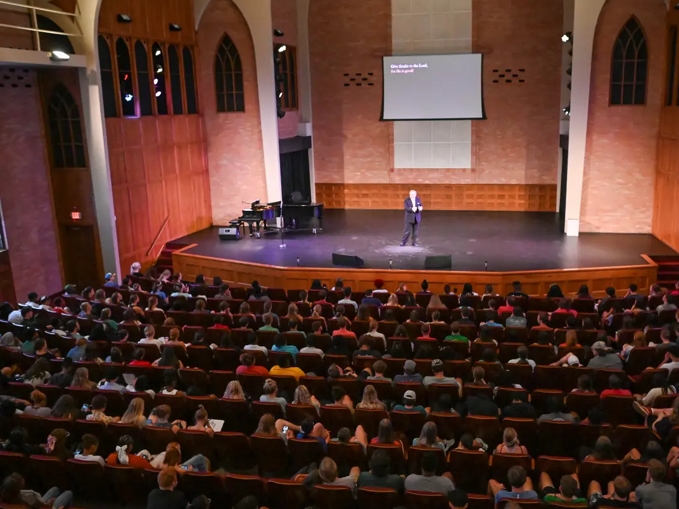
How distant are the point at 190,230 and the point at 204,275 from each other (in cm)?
306

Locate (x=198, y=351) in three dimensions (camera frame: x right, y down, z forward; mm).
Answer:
(-1708, 1177, 7764)

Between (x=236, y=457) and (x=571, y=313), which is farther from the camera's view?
(x=571, y=313)

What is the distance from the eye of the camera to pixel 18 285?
12.7 m

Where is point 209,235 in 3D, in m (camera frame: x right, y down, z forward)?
(-3.38, -0.50, 16.56)

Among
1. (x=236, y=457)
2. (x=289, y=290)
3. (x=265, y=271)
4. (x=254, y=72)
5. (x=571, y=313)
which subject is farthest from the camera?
(x=254, y=72)

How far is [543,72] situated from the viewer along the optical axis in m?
18.1

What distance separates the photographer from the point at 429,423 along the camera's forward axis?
543 cm

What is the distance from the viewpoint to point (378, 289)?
35.7ft

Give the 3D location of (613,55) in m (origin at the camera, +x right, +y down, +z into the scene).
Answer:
(6.49, -4.72, 15.05)

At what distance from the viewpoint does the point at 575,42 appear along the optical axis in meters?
14.9

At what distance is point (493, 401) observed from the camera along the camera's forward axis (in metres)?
6.47

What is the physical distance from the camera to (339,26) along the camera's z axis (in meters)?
19.1

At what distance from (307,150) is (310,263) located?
7.46m

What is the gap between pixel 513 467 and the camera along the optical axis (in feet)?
15.7

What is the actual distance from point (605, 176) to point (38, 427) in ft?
45.4

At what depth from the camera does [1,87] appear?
1199 centimetres

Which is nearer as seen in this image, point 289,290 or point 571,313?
point 571,313

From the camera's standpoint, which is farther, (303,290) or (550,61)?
(550,61)

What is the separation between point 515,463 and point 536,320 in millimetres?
4532

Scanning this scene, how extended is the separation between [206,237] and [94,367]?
907 cm

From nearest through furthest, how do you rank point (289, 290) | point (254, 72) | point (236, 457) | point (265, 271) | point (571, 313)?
point (236, 457) → point (571, 313) → point (289, 290) → point (265, 271) → point (254, 72)

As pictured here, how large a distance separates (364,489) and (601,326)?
18.0ft
